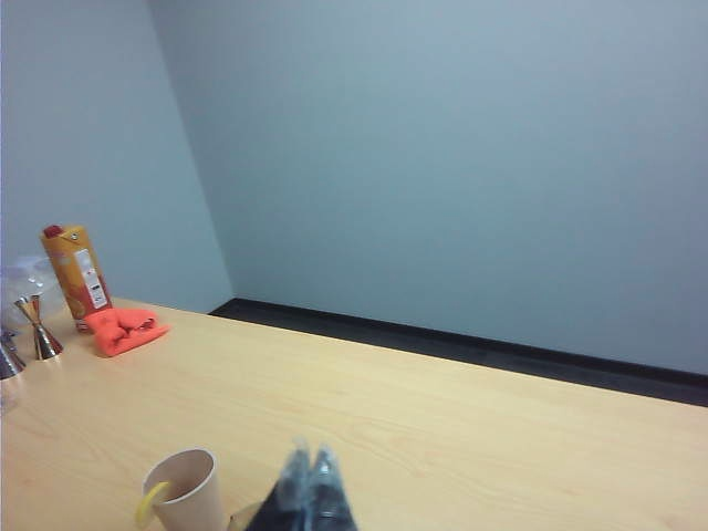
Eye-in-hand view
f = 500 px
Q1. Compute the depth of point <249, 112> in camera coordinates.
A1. Approx. 7.1 ft.

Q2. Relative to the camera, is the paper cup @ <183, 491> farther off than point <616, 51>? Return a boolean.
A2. False

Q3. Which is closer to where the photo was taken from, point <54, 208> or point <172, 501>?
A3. Point <172, 501>.

